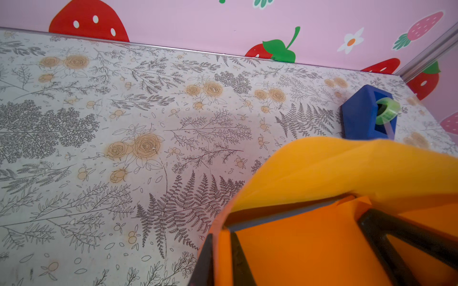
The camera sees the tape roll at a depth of 29 cm.
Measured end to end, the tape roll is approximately 4 cm.
